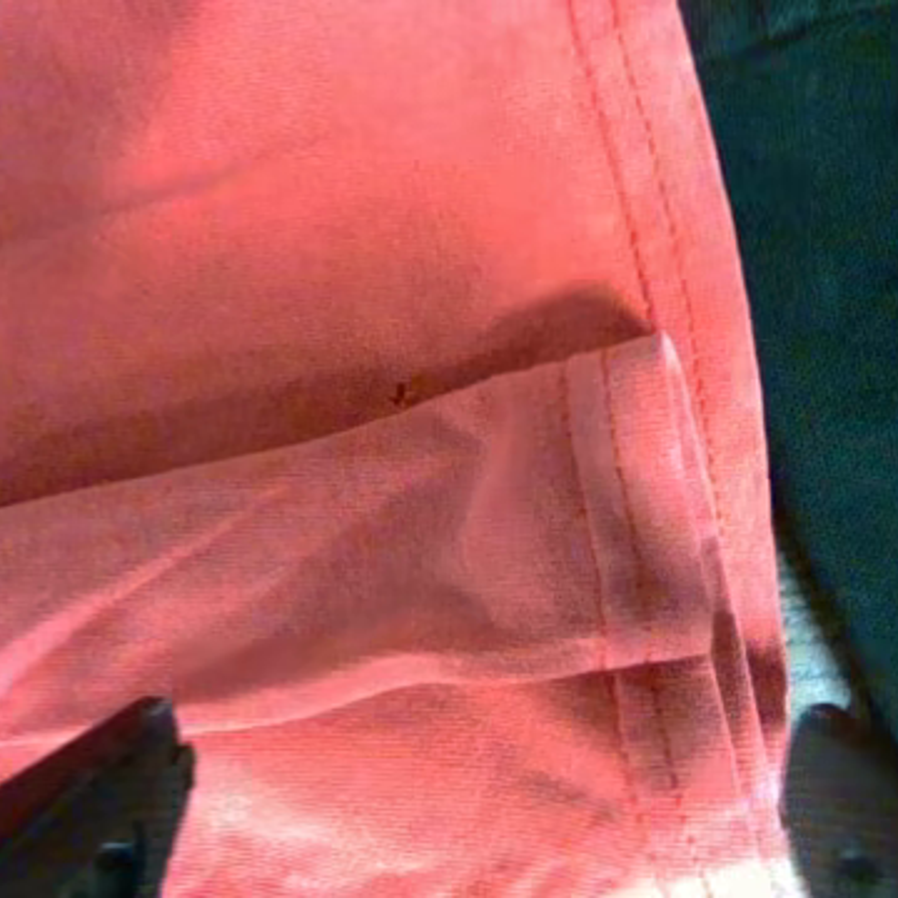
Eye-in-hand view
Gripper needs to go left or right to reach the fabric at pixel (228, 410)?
Left.
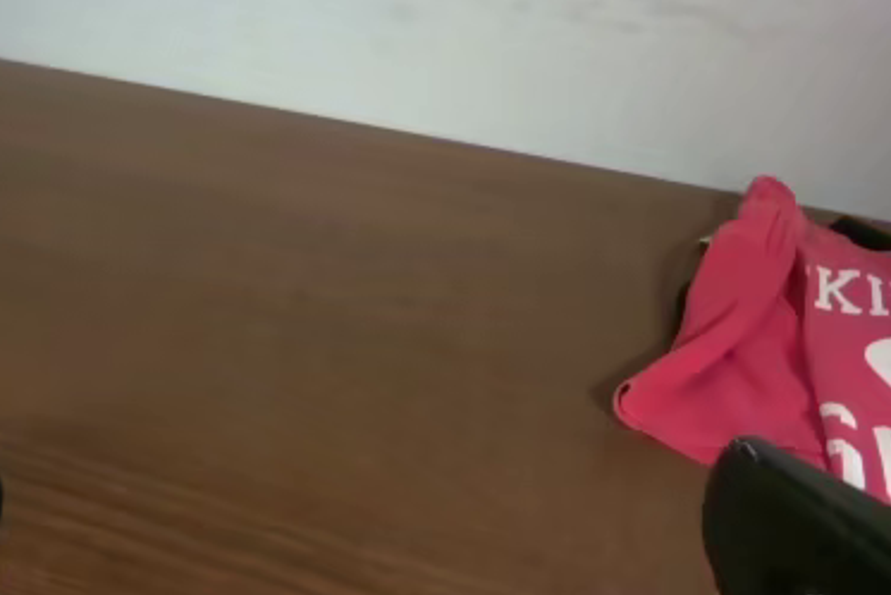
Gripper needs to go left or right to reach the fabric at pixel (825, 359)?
Right.
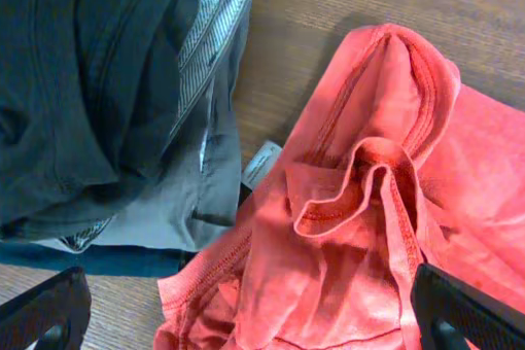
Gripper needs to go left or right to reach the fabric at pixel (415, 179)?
Right.
